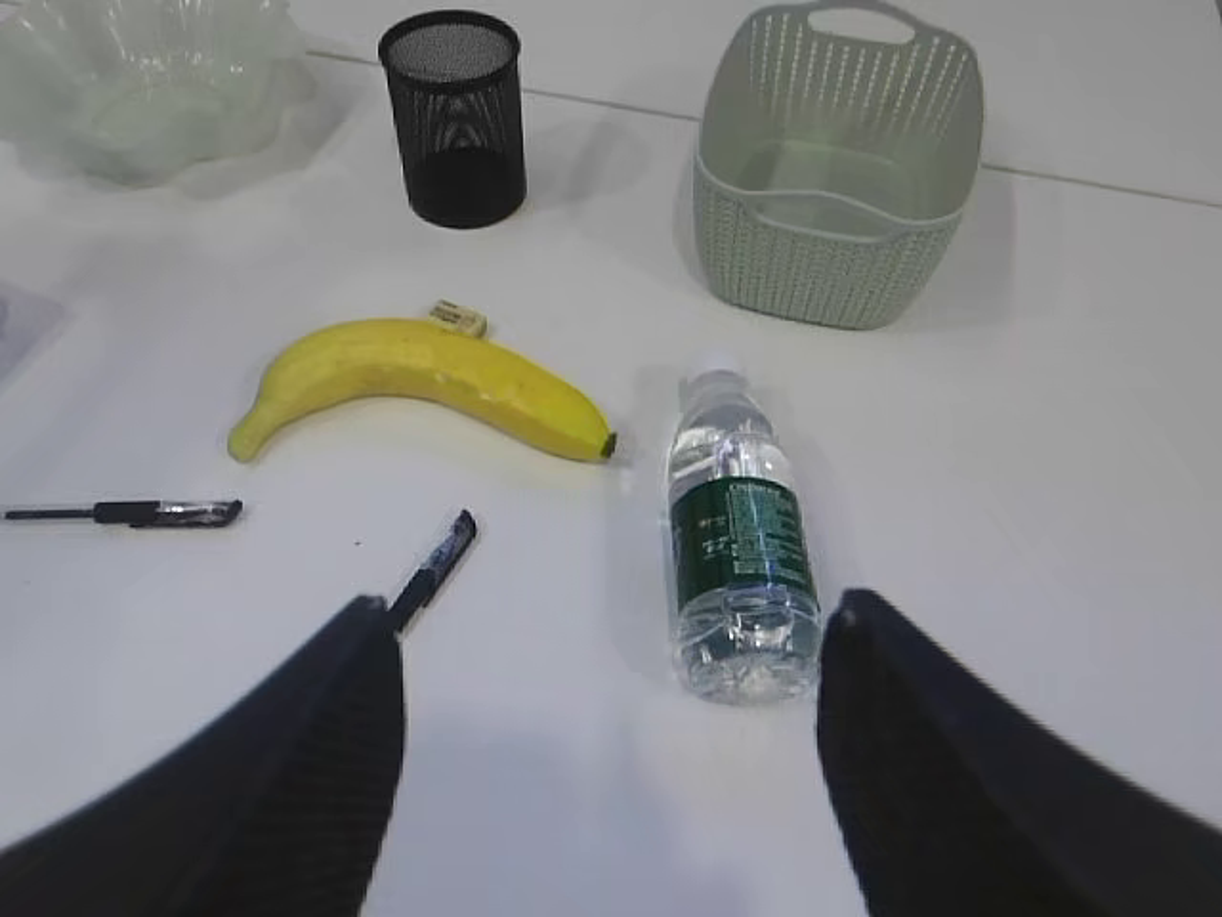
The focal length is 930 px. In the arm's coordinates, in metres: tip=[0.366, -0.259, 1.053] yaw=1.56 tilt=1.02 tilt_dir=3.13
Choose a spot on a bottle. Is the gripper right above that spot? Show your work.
Bottle: at (743, 545)
Where the gripper would land: (582, 913)
Offset right in the picture ≈ 0.067 m
Offset up in the picture ≈ 0.130 m
Picture right, in the arm's axes = (cos(yaw), sin(yaw)) = (cos(1.56), sin(1.56)) = (0.011, 1.000)
Picture up, in the arm's axes = (-sin(yaw), cos(yaw)) = (-1.000, 0.011)
Move = offset right × picture right + offset up × picture up = 0.067 × (0.011, 1.000) + 0.130 × (-1.000, 0.011) = (-0.129, 0.068) m
Goal = tip + move = (0.366, -0.259) + (-0.129, 0.068) = (0.237, -0.191) m
Length of the move = √((-0.129)² + 0.068²) = 0.146 m
Lined up (within 0.02 m)? 0.146 ≥ 0.02, so no
